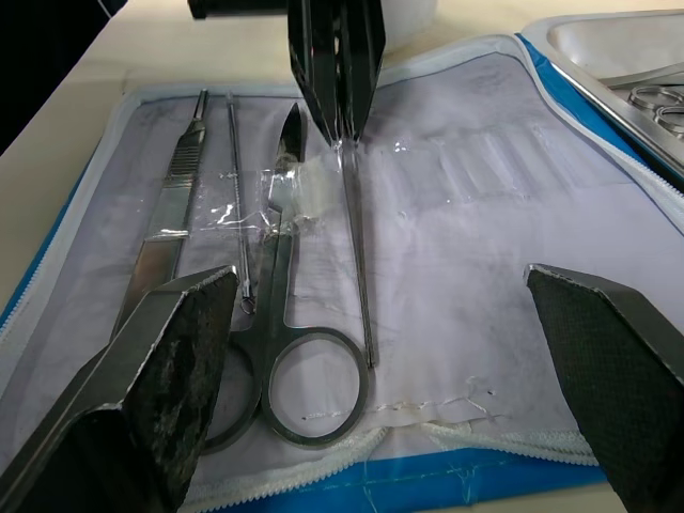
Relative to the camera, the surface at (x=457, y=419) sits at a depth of 8.2 centimeters.
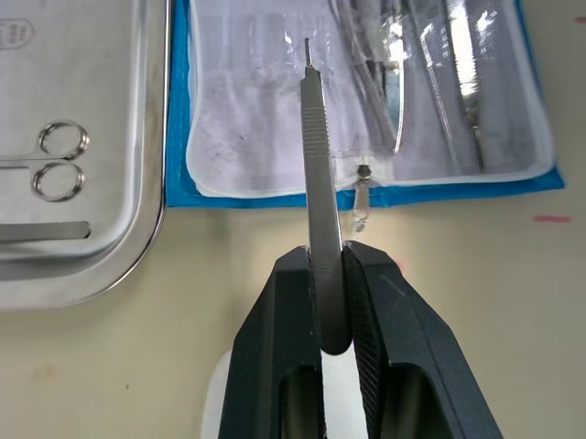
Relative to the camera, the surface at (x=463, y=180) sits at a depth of 17.2 centimeters.
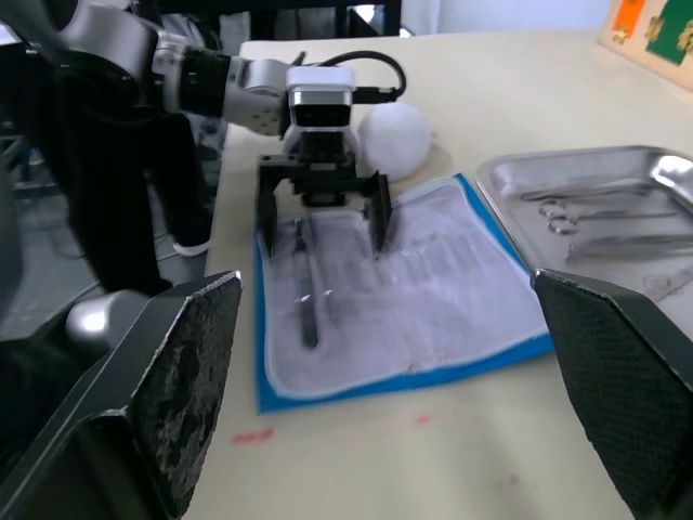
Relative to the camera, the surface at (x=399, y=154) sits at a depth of 37.4 centimeters.
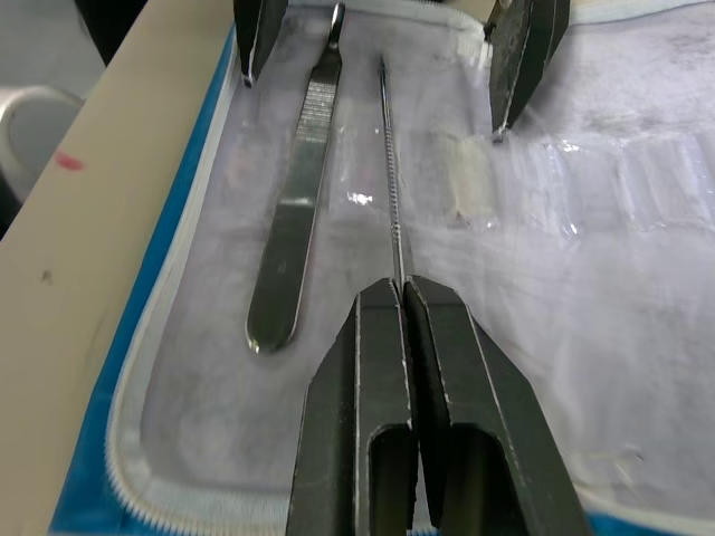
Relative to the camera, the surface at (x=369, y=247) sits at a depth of 11.1 centimeters.
